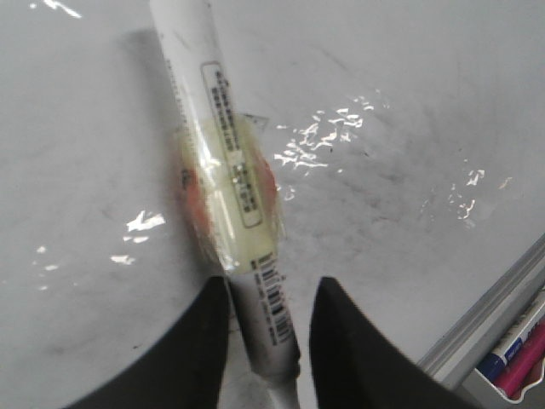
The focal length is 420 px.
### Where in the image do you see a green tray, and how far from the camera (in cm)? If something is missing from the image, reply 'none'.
none

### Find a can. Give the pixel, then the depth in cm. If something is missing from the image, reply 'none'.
none

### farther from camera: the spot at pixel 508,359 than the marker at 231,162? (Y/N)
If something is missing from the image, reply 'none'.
Y

